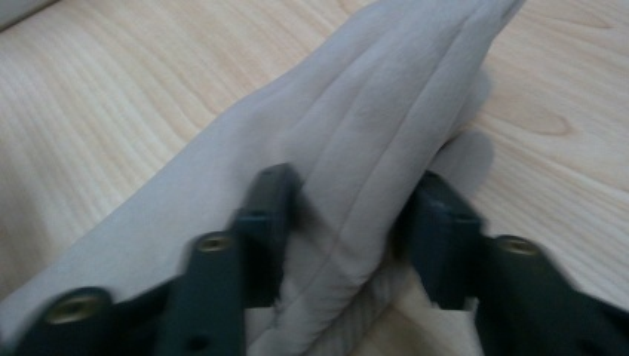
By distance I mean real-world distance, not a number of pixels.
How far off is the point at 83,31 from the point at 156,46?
0.06 metres

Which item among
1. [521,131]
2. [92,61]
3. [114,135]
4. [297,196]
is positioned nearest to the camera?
[297,196]

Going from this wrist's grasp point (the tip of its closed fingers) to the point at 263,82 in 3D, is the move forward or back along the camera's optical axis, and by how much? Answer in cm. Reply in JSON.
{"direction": "forward", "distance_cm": 4.5}

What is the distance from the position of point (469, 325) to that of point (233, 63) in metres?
0.15

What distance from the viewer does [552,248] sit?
0.11 m

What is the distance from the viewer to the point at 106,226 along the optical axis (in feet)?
0.35

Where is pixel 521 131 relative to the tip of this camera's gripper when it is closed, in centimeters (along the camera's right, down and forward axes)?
(7.4, -2.7, 1.6)

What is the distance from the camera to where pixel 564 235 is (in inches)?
4.25

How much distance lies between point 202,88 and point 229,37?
0.04 metres

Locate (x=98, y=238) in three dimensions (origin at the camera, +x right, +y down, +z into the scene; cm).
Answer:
(-7.0, 1.9, 10.5)

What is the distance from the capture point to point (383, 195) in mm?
86

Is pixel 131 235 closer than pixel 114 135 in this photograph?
Yes

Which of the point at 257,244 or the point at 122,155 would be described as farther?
the point at 122,155

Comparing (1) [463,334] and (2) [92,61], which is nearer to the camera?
(1) [463,334]

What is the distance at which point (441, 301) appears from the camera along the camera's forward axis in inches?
2.89

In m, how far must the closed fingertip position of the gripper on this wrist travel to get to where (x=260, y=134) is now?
0.04

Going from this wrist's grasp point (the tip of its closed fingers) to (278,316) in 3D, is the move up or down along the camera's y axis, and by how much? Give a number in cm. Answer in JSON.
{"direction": "down", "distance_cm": 2.8}

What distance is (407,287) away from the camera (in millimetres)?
92

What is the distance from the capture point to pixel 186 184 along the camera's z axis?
11.1 cm

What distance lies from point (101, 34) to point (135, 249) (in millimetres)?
159

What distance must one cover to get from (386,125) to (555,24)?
0.13 meters

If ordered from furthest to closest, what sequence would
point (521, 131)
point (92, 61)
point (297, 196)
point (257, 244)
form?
1. point (92, 61)
2. point (521, 131)
3. point (297, 196)
4. point (257, 244)

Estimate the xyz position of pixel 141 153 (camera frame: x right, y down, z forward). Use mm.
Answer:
(-78, -12, 147)

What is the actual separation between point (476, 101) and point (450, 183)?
51mm

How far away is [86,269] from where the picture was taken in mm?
98

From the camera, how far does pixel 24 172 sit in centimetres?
15.0

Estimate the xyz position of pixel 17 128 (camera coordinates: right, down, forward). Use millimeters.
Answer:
(-151, -26, 163)
